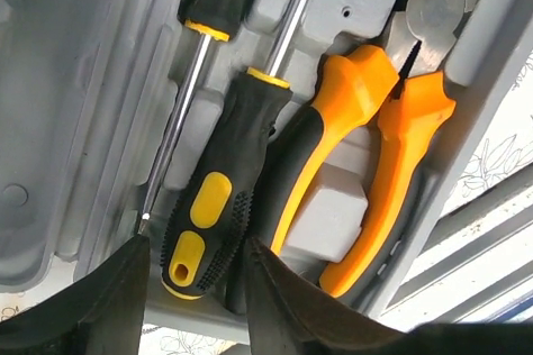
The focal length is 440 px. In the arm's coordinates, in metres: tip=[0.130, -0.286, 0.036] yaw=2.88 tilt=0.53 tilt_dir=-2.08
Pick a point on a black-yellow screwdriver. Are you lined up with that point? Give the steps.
Black-yellow screwdriver: at (210, 216)
Where the gripper would land: (193, 243)
Error right in the picture ≈ 0.006 m
Error up in the picture ≈ 0.011 m
Picture right, in the arm's axes = (cos(yaw), sin(yaw)) = (cos(2.88), sin(2.88)) = (-0.966, 0.259)
Picture up, in the arm's axes = (-sin(yaw), cos(yaw)) = (-0.259, -0.966)
Move = error right · picture right + error up · picture up = 0.006 · (-0.966, 0.259) + 0.011 · (-0.259, -0.966) = (-0.009, -0.009) m
Goal = tip + move = (0.130, -0.286) + (-0.009, -0.009) = (0.121, -0.295) m
Distance to move = √((-0.009)² + (-0.009)²) = 0.013 m
Lined up (within 0.02 m)? 0.013 < 0.02, so yes
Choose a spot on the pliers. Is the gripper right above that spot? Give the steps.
Pliers: at (394, 81)
Where the gripper would land: (193, 243)
Error right in the picture ≈ 0.065 m
Error up in the picture ≈ 0.054 m
Picture right, in the arm's axes = (cos(yaw), sin(yaw)) = (cos(2.88), sin(2.88)) = (-0.966, 0.259)
Picture up, in the arm's axes = (-sin(yaw), cos(yaw)) = (-0.259, -0.966)
Move = error right · picture right + error up · picture up = 0.065 · (-0.966, 0.259) + 0.054 · (-0.259, -0.966) = (-0.077, -0.035) m
Goal = tip + move = (0.130, -0.286) + (-0.077, -0.035) = (0.053, -0.321) m
Distance to move = √((-0.077)² + (-0.035)²) = 0.085 m
Lined up (within 0.02 m)? 0.085 ≥ 0.02, so no
